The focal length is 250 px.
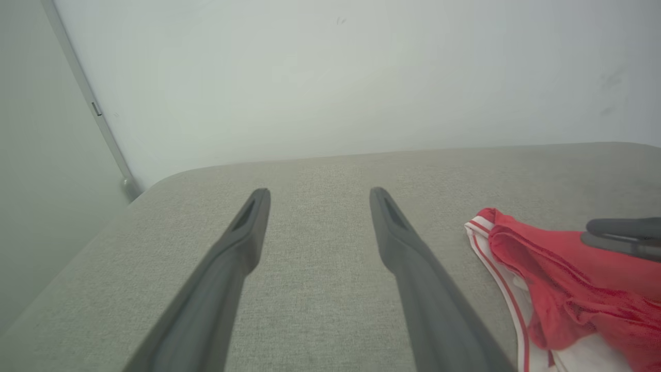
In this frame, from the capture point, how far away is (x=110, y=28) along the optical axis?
0.570m

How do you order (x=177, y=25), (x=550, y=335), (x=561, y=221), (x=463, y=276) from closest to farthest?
1. (x=550, y=335)
2. (x=463, y=276)
3. (x=561, y=221)
4. (x=177, y=25)

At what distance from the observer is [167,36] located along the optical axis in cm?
58.1

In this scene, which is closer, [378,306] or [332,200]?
[378,306]

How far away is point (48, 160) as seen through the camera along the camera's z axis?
1.765ft

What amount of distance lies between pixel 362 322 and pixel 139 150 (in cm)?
80.6

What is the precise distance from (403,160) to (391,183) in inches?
3.87

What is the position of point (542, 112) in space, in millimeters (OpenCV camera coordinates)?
(584, -179, 672)

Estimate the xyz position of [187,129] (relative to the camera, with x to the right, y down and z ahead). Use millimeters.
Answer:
(-394, -132, 696)

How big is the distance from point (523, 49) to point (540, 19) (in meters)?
0.070

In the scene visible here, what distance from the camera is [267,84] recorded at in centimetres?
63.5

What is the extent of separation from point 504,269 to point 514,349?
0.236 feet

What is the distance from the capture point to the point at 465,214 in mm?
317

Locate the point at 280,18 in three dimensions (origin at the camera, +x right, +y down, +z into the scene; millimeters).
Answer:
(-111, -361, 566)

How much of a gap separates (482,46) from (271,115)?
1.802 ft

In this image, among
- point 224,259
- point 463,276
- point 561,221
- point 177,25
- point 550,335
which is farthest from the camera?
point 177,25

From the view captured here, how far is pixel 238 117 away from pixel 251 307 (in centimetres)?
55.6

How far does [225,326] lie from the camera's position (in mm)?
66

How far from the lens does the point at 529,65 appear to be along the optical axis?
0.615m

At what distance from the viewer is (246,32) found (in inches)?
22.79

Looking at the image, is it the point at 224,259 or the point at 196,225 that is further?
the point at 196,225

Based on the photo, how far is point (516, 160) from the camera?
0.438 meters

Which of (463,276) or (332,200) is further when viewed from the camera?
(332,200)
